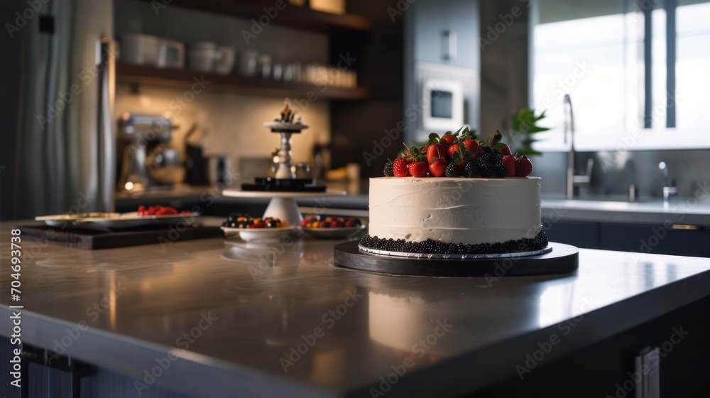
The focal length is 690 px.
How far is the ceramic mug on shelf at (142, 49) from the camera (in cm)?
381.2
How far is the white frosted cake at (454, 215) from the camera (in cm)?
135.4
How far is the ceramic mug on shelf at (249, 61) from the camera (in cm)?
434.8
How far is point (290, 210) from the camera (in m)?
2.00
